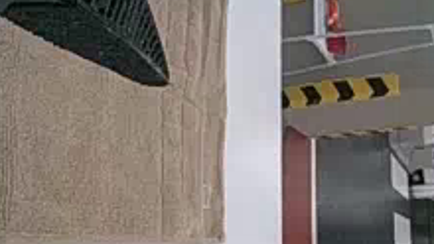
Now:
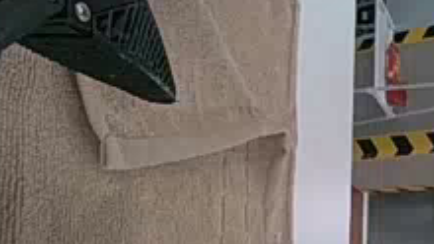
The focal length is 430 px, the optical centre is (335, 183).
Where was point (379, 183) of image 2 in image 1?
[324, 129]
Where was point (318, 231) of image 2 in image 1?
[253, 162]
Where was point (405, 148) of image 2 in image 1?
[346, 93]
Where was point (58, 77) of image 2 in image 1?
[45, 47]
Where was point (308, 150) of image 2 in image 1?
[241, 96]
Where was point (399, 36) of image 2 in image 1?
out of view
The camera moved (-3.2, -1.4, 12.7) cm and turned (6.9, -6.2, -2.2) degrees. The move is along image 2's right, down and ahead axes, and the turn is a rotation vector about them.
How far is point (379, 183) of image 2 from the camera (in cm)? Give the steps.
In image 1: (324, 129)
Lens distortion: small
Without the rotation = (324, 129) rotated by (-6.9, 6.2, 2.2) degrees = (372, 182)
Shift in x = 372 - 379 = -7 px, too small to triangulate
Depth by eye: about 285.4 cm
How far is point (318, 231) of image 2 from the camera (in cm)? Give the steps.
In image 1: (253, 162)
Lens distortion: small
Without the rotation = (253, 162) rotated by (-6.9, 6.2, 2.2) degrees = (300, 212)
Shift in y = 212 - 231 = -19 px
Pixels from centre = 212 - 183 = 29 px
Depth = (focal length * move down - pixels from centre * move ahead) / shift = (430 * (-1.4) - 29 * 12.7) / (-19) = (-602 - 368.3) / (-19) = -970.3 / (-19) = 51.1 cm
